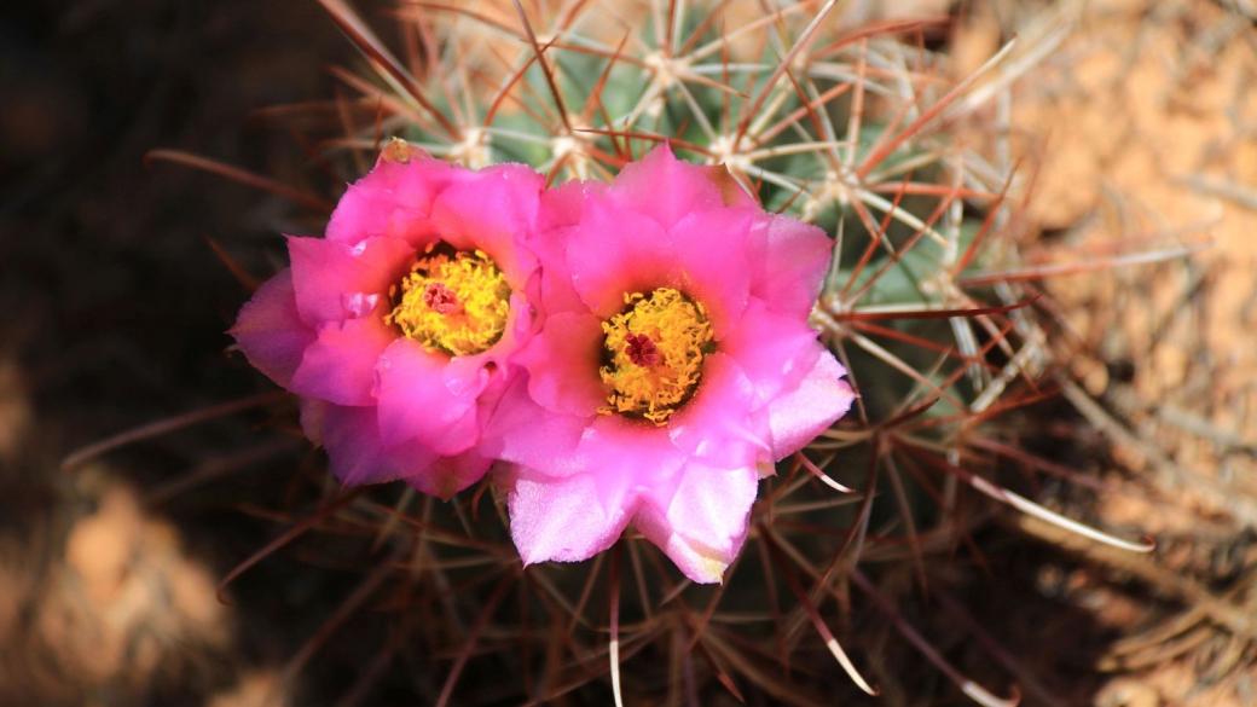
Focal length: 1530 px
<question>2 cm wide hole, the pink cactus flower at column 662, row 366 pass or not
Return a boolean.</question>
<answer>False</answer>
<question>Measured side to side, is the flower center at column 654, row 354 larger than 3 cm? Return a boolean.</question>
<answer>False</answer>
<question>How far does the pair of pink flowers extend at its longest?</question>
<answer>About 8.4 cm.</answer>
